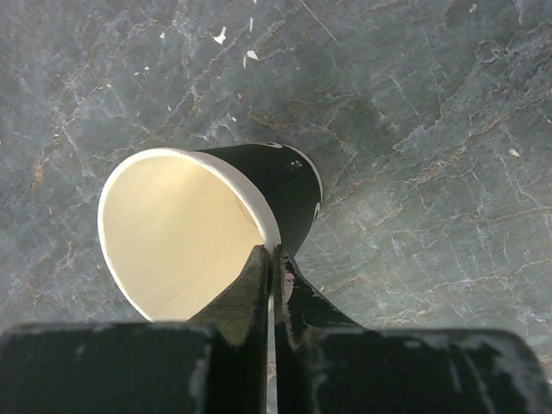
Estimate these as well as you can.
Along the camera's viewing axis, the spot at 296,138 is 23.7 cm out.
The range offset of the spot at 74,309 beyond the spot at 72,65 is 9.2 cm.
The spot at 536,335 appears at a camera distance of 21.2 cm.
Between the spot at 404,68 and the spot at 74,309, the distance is 38.2 cm.
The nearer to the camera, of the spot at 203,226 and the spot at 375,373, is the spot at 375,373.
